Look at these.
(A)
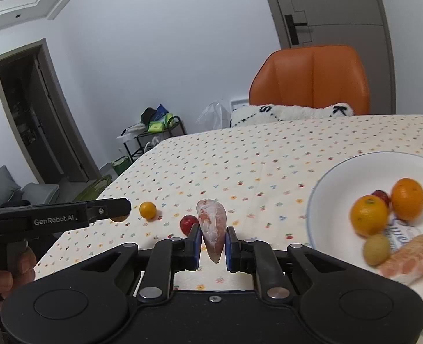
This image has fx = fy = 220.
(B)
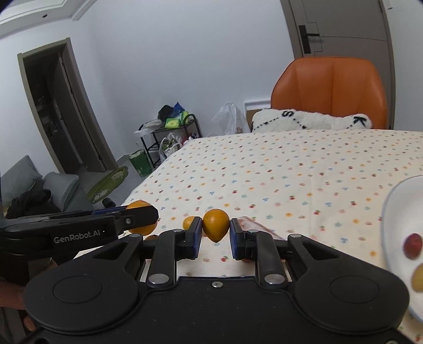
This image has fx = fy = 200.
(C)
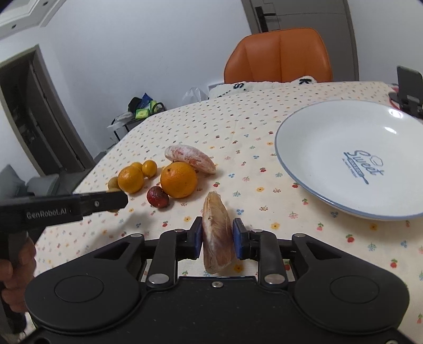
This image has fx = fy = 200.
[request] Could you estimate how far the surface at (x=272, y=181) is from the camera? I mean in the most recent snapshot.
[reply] 206 millimeters
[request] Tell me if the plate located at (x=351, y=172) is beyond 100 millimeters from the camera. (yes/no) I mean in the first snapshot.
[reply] yes
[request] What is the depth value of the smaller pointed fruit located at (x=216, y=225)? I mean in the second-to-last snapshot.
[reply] 132 millimeters
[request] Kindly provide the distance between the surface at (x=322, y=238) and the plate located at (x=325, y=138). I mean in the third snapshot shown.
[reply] 138 millimeters
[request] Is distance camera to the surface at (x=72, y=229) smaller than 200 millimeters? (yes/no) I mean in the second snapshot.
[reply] yes
